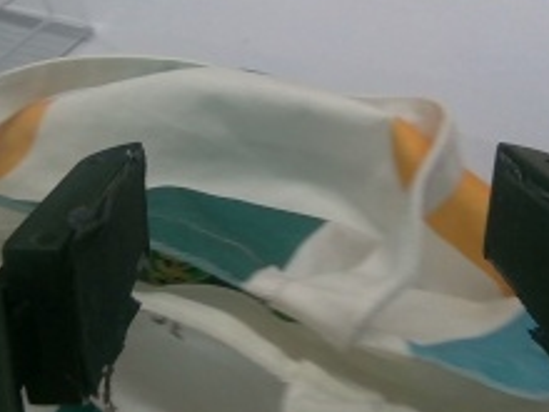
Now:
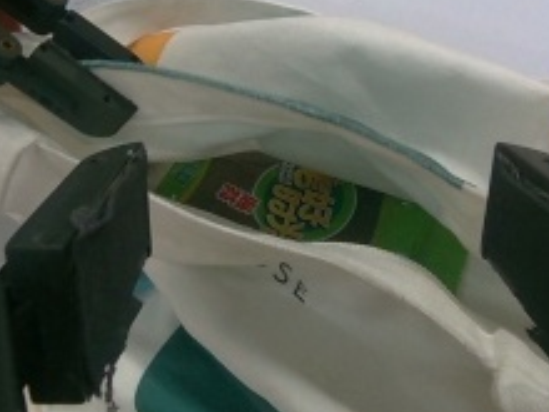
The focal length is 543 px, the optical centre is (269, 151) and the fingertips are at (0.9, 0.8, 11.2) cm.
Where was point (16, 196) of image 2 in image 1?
out of view
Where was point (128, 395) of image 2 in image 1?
out of view
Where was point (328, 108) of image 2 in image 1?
[199, 154]
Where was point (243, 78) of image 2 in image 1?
[118, 135]
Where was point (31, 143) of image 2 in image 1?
out of view
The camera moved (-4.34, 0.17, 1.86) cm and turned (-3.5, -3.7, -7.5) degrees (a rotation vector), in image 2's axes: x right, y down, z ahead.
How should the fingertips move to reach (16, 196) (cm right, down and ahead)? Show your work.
Match in image 1: out of view, so can't triangulate
Depth by eye ≈ 21.1 cm
Right of the camera = (x - centre x) × depth / focal length = (16 - 269) × 21.1 / 543 = -9.8 cm
Down from the camera = (y - centre y) × depth / focal length = (196 - 151) × 21.1 / 543 = 1.7 cm
From the fingertips = (right, down, depth) - fingertips = (-9.8, 1.7, 21.1) - (0.9, 0.8, 11.2) = (-10.7, 0.9, 9.9) cm
Would closing now pinch that exact spot? no
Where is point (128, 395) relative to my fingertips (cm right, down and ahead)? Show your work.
Match in image 1: out of view, so can't triangulate
Depth by eye ≈ 21.7 cm
Right of the camera = (x - centre x) × depth / focal length = (128 - 269) × 21.7 / 543 = -5.6 cm
Down from the camera = (y - centre y) × depth / focal length = (395 - 151) × 21.7 / 543 = 9.8 cm
From the fingertips = (right, down, depth) - fingertips = (-5.6, 9.8, 21.7) - (0.9, 0.8, 11.2) = (-6.5, 9.0, 10.5) cm
Would closing now pinch that exact spot? no
